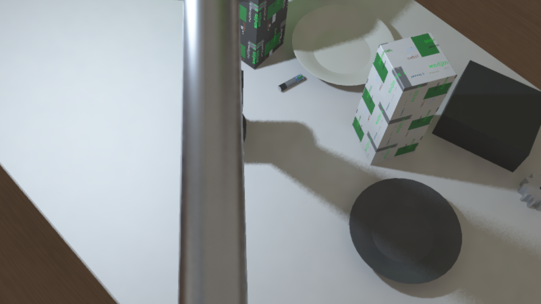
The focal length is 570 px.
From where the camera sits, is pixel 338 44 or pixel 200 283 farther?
pixel 338 44

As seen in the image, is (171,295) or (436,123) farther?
(436,123)

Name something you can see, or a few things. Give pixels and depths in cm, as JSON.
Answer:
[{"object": "box", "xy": [492, 116], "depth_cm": 83.9}, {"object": "plate", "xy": [339, 43], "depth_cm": 95.7}, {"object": "gear", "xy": [537, 191], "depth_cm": 81.9}]

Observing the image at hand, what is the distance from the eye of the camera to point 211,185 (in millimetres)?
355

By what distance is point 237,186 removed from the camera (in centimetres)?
36.4

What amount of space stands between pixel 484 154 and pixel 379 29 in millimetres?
270

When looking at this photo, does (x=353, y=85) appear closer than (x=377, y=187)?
No

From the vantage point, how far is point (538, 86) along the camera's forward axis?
2108mm

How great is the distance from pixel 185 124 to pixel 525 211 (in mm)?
624

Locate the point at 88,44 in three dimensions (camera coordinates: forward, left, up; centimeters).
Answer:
(93.0, 29.6, 17.5)

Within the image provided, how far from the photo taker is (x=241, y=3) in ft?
2.691

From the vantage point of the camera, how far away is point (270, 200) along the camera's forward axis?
0.811m

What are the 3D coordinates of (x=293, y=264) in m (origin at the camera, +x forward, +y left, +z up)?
(0.766, -0.031, -0.151)

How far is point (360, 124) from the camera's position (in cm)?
84.3

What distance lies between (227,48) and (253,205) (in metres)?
0.433

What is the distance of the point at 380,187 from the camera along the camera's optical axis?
0.812 meters

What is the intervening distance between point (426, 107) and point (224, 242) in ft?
1.570

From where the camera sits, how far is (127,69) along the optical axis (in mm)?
909
